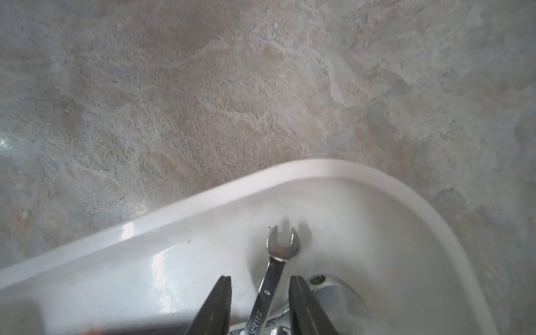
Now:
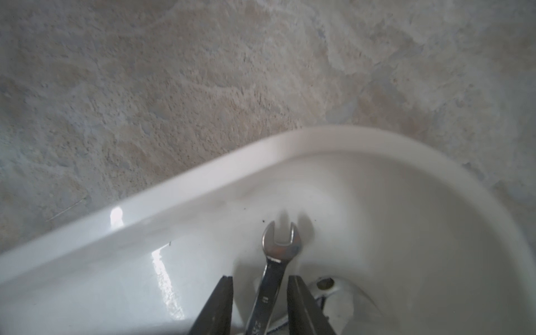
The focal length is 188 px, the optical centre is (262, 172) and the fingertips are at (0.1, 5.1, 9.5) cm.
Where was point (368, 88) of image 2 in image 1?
[364, 119]
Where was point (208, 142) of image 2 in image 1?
[226, 157]
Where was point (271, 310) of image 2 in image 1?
[271, 301]
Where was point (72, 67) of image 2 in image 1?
[120, 90]
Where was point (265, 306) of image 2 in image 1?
[267, 298]
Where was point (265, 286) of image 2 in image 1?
[267, 280]
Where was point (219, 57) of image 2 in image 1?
[239, 88]
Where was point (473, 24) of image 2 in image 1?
[456, 70]
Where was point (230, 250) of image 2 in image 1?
[238, 249]
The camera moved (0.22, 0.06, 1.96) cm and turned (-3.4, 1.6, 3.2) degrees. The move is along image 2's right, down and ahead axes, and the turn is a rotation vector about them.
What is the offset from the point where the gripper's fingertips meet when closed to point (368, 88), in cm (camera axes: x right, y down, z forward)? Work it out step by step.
Match in image 1: (364, 119)
Lens distortion: small, but non-square pixels can throw off triangulation
Depth by eye ≈ 11.6 cm
Right of the camera ≈ 6.5 cm
Down from the camera ≈ -4.8 cm
Offset = (right, down, depth) - fingertips = (6.5, -4.8, 11.6) - (0.1, 5.1, 9.5) = (6.4, -9.9, 2.1) cm
Between the fingers? no
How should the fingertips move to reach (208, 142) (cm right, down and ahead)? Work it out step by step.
Match in image 1: (226, 157)
Lens distortion: small
Without the rotation = (226, 157) rotated by (3.4, -1.6, -3.2) degrees = (219, 148)
Shift in x = 219 - 208 = 11 px
Pixels from centre = 219 - 262 = -43 px
Depth = (focal length × move right - pixels from centre × move ahead) / shift = (188 × 0.22 - (-43) × 1.96) / 11 = (41.36 - (-84.28)) / 11 = 125.64 / 11 = 11.4 cm
Right of the camera = (x - centre x) × depth / focal length = (208 - 262) × 11.4 / 188 = -3.3 cm
Down from the camera = (y - centre y) × depth / focal length = (142 - 172) × 11.4 / 188 = -1.8 cm
Offset = (right, down, depth) - fingertips = (-3.3, -1.8, 11.4) - (0.1, 5.1, 9.5) = (-3.4, -6.9, 1.9) cm
Between the fingers? no
